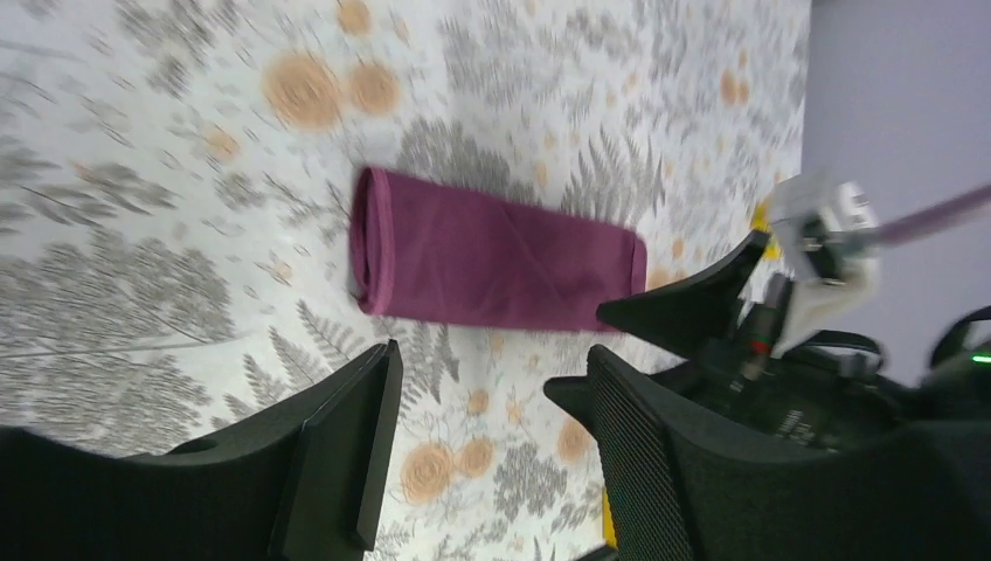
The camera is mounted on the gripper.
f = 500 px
Input: Which side would I find the cloth seen at (469,257) on relative to my fingers, left or right? Reply in plain English.
Output: Left, that's it.
Input: 7 cm forward along the gripper axis — would that still leave it short of the cloth seen at (469,257)? (Y/N)
Output: Y
